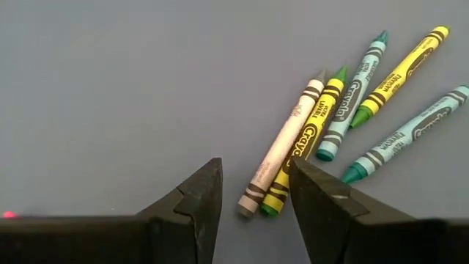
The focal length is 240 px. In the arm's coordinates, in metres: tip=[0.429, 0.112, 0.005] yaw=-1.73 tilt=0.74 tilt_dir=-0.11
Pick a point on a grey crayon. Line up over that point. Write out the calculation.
Grey crayon: pixel (282, 149)
Going straight down, the gripper lands at: (256, 172)
Gap right in the image ≈ 0.012 m
Gap up in the image ≈ 0.011 m
Image right, in the arm's axes = (cos(yaw), sin(yaw)) = (cos(-1.73), sin(-1.73)) = (-0.159, -0.987)
Image up, in the arm's axes = (-sin(yaw), cos(yaw)) = (0.987, -0.159)
Move = gap right * image right + gap up * image up = 0.012 * (-0.159, -0.987) + 0.011 * (0.987, -0.159) = (0.009, -0.014) m
Target = tip + move = (0.429, 0.112) + (0.009, -0.014) = (0.438, 0.098) m
Distance to move = sqrt(0.009^2 + (-0.014)^2) = 0.017 m
Lined up before moving (within 0.02 m)? 0.017 < 0.02, so yes
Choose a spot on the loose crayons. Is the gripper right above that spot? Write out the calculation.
Loose crayons: pixel (344, 110)
Going straight down, the gripper lands at: (256, 172)
Gap right in the image ≈ 0.047 m
Gap up in the image ≈ 0.033 m
Image right, in the arm's axes = (cos(yaw), sin(yaw)) = (cos(-1.73), sin(-1.73)) = (-0.159, -0.987)
Image up, in the arm's axes = (-sin(yaw), cos(yaw)) = (0.987, -0.159)
Move = gap right * image right + gap up * image up = 0.047 * (-0.159, -0.987) + 0.033 * (0.987, -0.159) = (0.025, -0.052) m
Target = tip + move = (0.429, 0.112) + (0.025, -0.052) = (0.454, 0.060) m
Distance to move = sqrt(0.025^2 + (-0.052)^2) = 0.058 m
Lined up (within 0.02 m)? 0.058 >= 0.02, so no
